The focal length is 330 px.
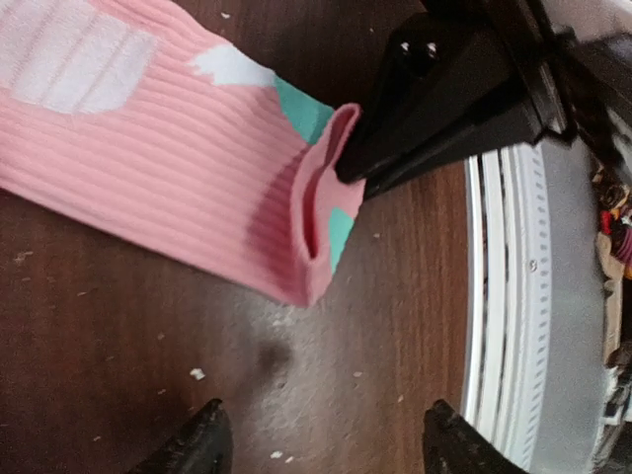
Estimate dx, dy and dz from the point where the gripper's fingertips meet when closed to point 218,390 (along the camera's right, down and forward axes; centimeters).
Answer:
(-4.1, 0.1, 2.0)

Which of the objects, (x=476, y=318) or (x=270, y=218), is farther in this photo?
(x=476, y=318)

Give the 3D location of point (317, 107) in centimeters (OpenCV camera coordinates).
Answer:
(-0.3, -6.0, 13.4)

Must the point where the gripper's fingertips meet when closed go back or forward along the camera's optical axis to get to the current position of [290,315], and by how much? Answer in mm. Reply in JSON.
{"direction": "forward", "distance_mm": 37}

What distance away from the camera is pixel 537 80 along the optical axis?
9.5cm

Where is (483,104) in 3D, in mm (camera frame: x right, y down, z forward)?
(60, -54, 108)

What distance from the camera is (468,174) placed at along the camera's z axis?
7.80 inches

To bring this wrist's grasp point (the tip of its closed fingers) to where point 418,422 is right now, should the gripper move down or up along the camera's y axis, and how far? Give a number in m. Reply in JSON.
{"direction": "down", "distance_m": 0.045}

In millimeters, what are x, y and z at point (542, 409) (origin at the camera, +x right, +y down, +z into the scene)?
(209, 156, 246)

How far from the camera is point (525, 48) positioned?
0.283ft

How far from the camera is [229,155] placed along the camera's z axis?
115mm

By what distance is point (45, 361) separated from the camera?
0.266ft

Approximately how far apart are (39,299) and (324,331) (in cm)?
11.1

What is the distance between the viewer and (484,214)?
0.667 feet

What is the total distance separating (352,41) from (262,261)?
5.02 inches

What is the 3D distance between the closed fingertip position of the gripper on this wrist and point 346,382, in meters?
0.050

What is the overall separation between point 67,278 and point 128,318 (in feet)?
0.084

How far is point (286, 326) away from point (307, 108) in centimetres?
9.0

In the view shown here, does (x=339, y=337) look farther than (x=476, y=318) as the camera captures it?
No

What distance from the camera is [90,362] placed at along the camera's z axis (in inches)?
3.54

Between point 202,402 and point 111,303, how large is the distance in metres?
0.049

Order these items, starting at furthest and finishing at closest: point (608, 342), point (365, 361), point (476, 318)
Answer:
point (608, 342)
point (476, 318)
point (365, 361)

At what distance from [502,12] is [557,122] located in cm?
6.2

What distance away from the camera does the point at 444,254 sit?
18.0 cm

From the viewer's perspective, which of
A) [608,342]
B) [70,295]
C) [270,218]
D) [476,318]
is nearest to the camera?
[70,295]

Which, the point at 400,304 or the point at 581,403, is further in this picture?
the point at 581,403

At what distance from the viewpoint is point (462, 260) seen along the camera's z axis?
7.42 inches
